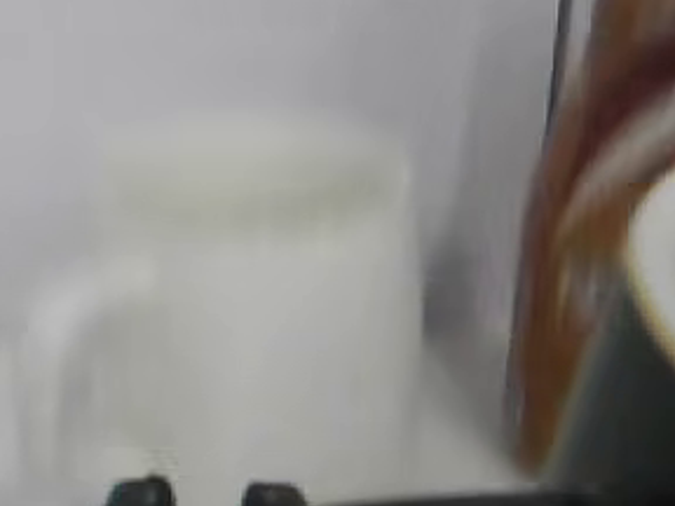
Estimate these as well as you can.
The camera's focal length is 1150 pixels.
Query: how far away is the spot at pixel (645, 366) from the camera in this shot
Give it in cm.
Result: I'd estimate 8.1 centimetres.
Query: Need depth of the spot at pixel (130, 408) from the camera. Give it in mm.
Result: Estimated at 276 millimetres.
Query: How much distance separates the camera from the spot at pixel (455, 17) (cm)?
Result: Estimated at 37.2 centimetres.
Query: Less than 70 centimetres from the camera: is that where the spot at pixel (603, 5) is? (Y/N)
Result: Y
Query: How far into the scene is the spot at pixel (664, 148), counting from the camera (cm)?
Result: 28.7 centimetres from the camera.
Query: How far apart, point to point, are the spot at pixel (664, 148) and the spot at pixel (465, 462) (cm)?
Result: Roughly 10.4 centimetres.
